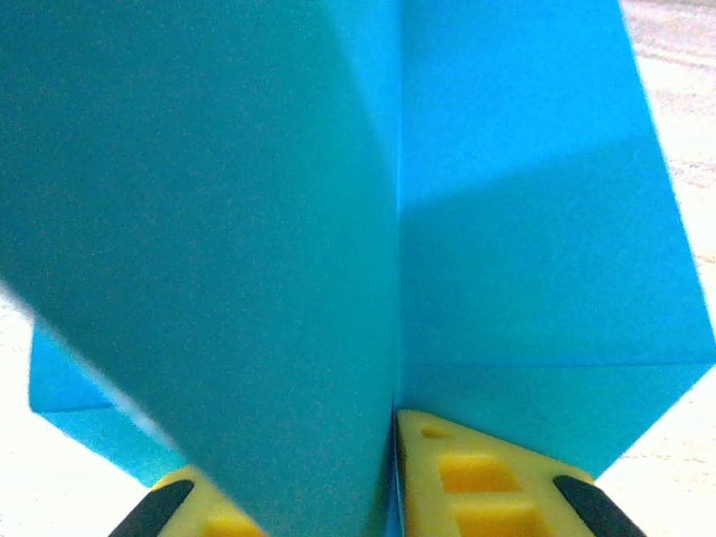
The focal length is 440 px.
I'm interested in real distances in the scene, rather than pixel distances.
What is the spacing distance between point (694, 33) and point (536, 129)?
0.028 metres

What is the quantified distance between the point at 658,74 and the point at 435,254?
0.047m

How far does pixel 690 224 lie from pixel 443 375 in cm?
5.5

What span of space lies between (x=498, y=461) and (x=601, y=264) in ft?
0.119

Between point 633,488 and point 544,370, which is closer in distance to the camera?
point 544,370

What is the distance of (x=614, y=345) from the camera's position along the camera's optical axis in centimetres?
7.0

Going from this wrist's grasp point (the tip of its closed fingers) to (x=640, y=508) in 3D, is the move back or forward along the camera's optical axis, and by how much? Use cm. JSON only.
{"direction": "forward", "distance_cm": 1.8}

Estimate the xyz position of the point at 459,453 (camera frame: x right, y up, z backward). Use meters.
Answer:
(0.016, -0.030, -0.071)

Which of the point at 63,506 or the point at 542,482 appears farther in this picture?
the point at 63,506

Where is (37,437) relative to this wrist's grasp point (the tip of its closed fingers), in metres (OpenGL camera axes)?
(-0.077, -0.004, -0.008)

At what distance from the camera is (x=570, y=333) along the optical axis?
0.237ft

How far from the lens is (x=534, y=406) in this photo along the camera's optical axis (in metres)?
0.077

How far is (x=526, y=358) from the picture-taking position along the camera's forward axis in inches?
2.91

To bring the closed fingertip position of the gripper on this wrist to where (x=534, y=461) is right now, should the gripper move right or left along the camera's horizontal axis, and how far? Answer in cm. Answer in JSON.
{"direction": "right", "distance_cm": 2.5}

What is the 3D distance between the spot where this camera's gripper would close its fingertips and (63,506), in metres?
0.082

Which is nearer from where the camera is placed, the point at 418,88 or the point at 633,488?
the point at 418,88

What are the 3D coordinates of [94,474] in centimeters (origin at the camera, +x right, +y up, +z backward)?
(-6.5, -5.0, -10.5)

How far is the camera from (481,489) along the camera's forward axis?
7.2 centimetres

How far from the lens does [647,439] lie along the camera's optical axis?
0.336ft

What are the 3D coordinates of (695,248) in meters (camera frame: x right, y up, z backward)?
(0.065, 0.004, -0.084)

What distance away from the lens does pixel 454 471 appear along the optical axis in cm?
7.1

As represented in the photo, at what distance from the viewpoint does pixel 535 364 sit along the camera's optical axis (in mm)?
74

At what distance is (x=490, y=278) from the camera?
7.7 centimetres
